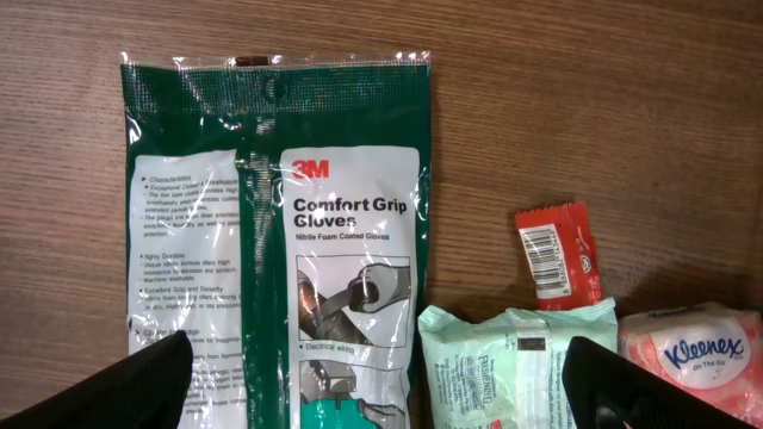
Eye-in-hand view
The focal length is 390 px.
the packet near x=335, y=165 sideways distance from gripper: left by 2 centimetres
sideways move to the package near x=554, y=231: right by 8 centimetres
